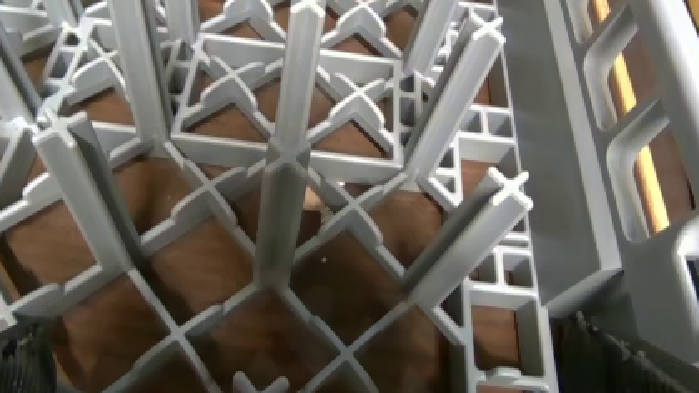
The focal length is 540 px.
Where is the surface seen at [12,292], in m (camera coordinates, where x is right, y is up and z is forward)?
(-0.117, -0.034, 0.181)

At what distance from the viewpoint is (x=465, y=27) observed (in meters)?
0.162

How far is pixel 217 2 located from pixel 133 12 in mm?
115

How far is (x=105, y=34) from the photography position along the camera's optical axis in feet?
0.746

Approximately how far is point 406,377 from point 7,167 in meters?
0.162

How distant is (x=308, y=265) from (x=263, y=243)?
0.135 ft

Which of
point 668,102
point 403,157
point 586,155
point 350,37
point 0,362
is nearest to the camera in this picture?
point 0,362

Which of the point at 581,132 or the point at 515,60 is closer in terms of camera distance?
the point at 581,132

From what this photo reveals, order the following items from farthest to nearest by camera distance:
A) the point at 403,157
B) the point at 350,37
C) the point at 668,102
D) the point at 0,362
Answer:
the point at 350,37 → the point at 403,157 → the point at 668,102 → the point at 0,362

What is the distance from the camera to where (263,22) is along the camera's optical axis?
0.245 metres

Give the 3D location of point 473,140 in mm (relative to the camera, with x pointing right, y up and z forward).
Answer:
(52, 24, 232)

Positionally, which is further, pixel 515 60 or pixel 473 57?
pixel 515 60

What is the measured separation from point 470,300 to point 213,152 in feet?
0.366

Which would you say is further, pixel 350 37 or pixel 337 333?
pixel 350 37

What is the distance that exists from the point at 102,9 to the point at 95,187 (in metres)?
0.132

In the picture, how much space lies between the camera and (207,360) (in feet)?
0.596

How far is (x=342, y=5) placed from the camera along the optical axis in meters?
0.257

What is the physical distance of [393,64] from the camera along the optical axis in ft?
0.797

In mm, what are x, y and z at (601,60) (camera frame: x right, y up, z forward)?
(90, 49, 197)

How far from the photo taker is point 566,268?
0.614ft

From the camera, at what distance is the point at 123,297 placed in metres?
0.185

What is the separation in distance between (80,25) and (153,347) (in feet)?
0.467

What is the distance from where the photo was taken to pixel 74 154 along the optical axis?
0.392 feet
